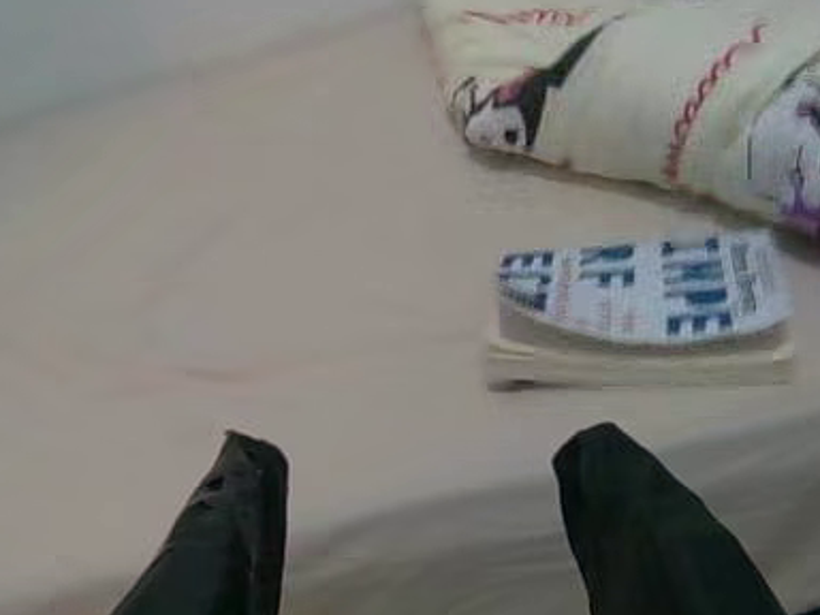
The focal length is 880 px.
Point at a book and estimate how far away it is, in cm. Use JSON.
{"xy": [667, 310], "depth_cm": 60.7}
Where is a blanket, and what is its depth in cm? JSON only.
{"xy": [782, 48], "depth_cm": 61.3}
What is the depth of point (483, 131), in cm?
80.1
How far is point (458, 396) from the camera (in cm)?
64.0
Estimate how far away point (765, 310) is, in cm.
57.3
